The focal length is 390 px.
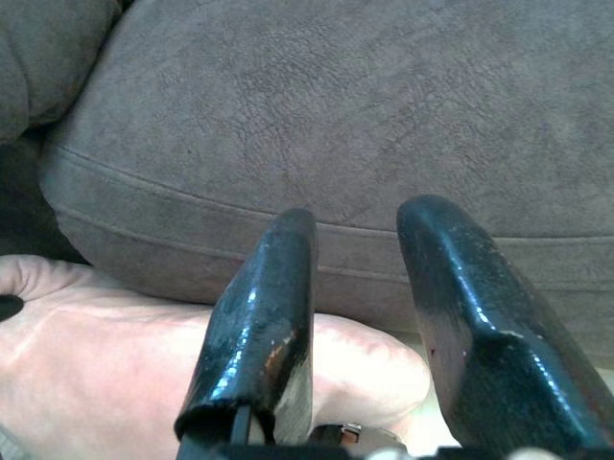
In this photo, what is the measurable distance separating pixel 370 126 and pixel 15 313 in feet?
1.004

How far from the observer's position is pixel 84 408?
0.286m

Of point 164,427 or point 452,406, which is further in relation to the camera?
point 164,427

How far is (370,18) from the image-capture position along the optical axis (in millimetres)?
227

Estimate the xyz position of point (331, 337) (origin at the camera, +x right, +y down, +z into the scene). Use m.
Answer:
(0.018, 0.076, 0.259)

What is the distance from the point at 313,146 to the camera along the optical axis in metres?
0.219

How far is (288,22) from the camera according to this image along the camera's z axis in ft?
0.771

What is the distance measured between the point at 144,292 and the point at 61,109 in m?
0.160

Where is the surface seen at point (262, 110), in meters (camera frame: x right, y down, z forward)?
(-0.025, -0.068, 0.224)

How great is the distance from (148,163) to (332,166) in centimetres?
11.4

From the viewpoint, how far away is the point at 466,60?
211 millimetres

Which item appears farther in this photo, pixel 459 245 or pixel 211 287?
pixel 211 287

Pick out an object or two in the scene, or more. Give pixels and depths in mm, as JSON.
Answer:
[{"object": "sofa cushion", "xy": [383, 115], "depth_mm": 213}, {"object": "pillow", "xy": [317, 125], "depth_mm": 218}]

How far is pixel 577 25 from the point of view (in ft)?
0.689

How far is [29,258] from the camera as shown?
33.3 centimetres

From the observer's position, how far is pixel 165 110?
0.234 meters

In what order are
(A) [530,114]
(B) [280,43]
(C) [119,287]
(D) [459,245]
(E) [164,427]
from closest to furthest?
(D) [459,245] < (A) [530,114] < (B) [280,43] < (E) [164,427] < (C) [119,287]

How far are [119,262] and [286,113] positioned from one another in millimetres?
172
